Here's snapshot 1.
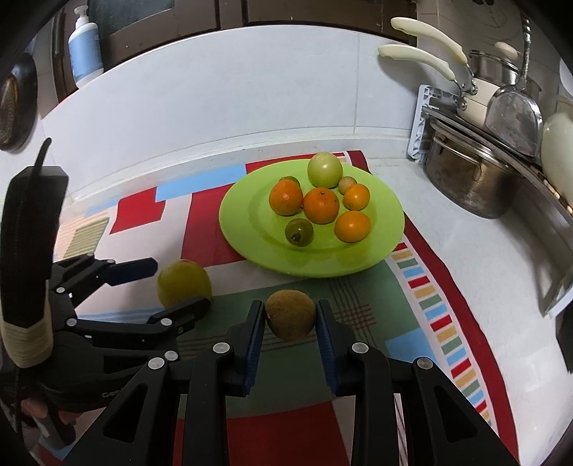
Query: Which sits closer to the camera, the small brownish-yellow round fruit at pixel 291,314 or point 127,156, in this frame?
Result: small brownish-yellow round fruit at pixel 291,314
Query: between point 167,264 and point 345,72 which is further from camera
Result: point 345,72
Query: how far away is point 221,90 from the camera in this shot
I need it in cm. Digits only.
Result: 25.7
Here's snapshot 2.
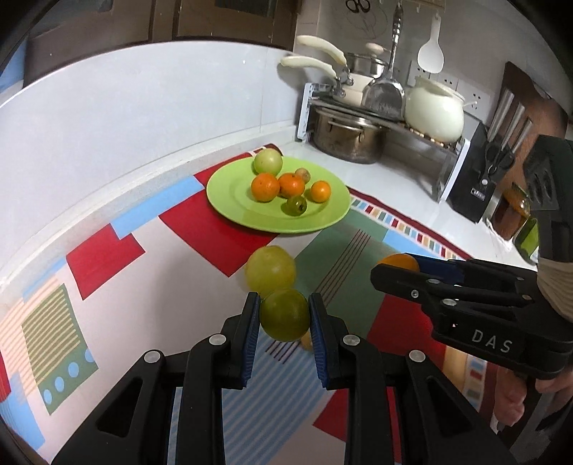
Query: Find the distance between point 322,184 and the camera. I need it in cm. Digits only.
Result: 31.7
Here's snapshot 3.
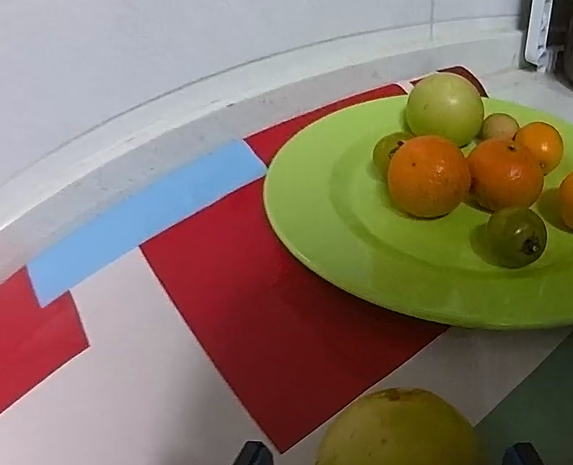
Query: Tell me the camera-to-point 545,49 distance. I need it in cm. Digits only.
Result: 38.8
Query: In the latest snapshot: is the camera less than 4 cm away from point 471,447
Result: nope
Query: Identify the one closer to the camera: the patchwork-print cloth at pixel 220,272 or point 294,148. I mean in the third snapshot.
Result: patchwork-print cloth at pixel 220,272
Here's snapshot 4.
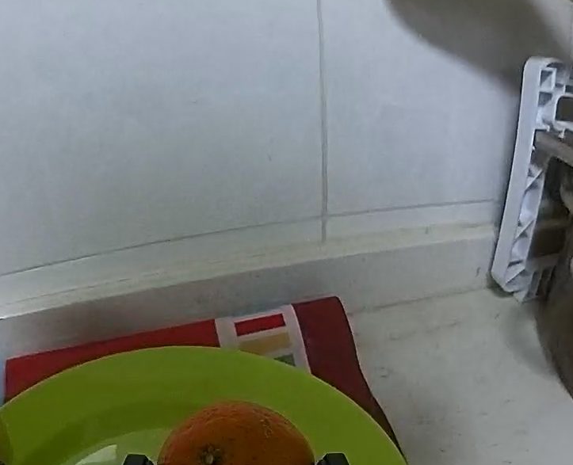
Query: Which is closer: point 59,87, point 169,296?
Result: point 59,87
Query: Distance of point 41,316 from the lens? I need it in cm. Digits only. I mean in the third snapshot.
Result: 21.8
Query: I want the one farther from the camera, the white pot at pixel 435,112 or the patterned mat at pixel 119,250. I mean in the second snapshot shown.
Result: white pot
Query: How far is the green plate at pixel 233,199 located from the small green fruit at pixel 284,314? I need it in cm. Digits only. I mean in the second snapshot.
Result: 23.1
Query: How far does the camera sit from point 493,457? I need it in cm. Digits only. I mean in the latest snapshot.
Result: 20.6
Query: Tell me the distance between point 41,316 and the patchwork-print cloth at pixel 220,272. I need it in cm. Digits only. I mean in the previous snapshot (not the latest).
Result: 10.7
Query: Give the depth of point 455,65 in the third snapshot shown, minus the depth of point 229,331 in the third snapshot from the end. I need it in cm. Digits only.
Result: 28.1
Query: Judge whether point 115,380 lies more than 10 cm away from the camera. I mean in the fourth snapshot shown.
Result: yep
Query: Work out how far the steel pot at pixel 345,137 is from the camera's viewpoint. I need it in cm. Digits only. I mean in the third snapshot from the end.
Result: 44.8
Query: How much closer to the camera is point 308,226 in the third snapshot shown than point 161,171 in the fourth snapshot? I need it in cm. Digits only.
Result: 4.8
